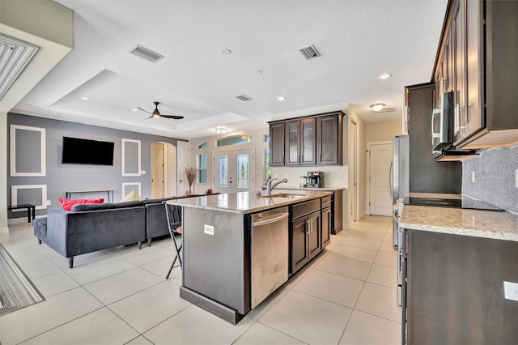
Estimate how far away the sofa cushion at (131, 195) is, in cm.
379.9
